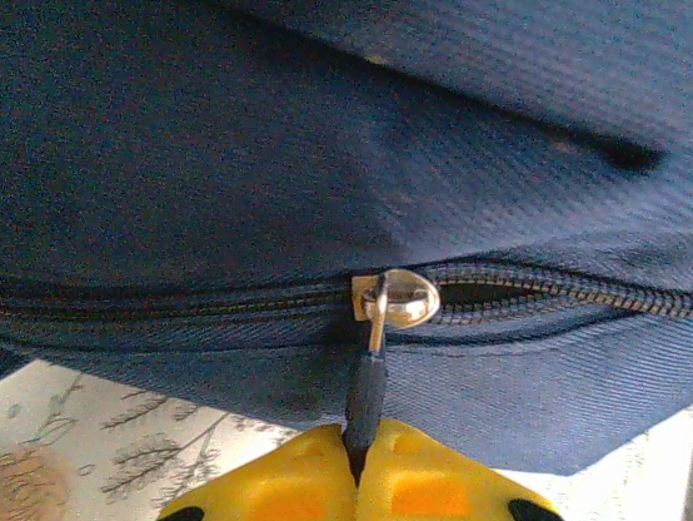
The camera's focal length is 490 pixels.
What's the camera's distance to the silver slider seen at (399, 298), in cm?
~7.9 cm

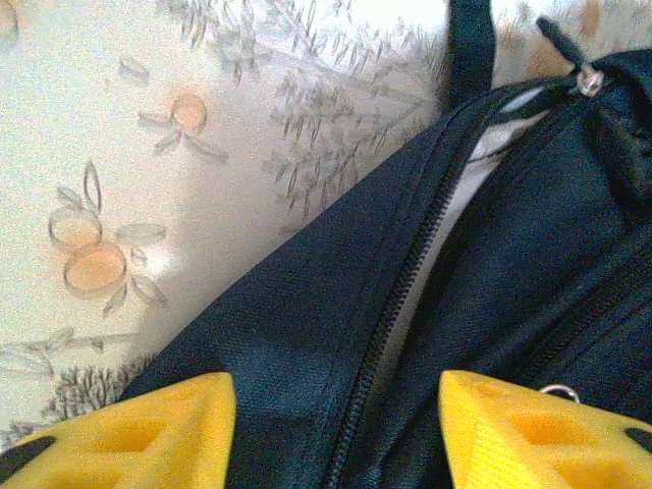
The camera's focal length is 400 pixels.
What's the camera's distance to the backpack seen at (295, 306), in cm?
~10.5 cm

